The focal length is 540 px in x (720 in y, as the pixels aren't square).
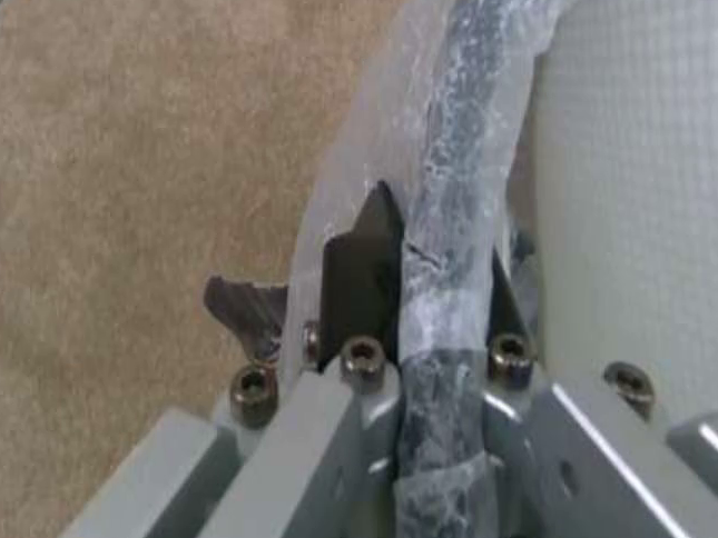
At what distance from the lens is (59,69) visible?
1.470 feet

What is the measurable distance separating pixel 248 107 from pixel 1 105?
0.20 metres

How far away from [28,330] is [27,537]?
10.4cm

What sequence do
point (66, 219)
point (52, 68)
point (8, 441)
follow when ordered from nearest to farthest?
1. point (8, 441)
2. point (66, 219)
3. point (52, 68)

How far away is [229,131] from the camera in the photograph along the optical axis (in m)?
0.45

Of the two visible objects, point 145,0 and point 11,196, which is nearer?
point 11,196

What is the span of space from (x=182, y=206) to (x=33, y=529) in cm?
19.0

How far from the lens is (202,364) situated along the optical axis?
385 millimetres

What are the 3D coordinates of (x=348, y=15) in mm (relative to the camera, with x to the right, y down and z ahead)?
(-9, -180, 502)

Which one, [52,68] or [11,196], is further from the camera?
[52,68]

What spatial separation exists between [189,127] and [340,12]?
0.16 m

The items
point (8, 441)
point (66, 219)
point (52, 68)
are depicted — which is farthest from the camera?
point (52, 68)

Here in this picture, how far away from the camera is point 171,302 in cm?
39.6

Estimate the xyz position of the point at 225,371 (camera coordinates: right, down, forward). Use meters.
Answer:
(-0.094, 0.054, 0.385)

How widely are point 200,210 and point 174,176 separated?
0.03 m

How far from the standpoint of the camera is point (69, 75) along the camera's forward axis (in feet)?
1.47

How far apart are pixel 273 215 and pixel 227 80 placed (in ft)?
0.35

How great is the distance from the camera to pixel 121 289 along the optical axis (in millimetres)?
394

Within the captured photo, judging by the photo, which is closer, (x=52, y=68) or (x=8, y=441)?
(x=8, y=441)

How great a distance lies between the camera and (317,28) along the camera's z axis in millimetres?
493

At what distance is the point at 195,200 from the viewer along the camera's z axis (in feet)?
1.39

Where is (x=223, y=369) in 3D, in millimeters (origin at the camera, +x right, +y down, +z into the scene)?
(-96, 53, 385)

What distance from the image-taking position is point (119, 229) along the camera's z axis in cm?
40.8
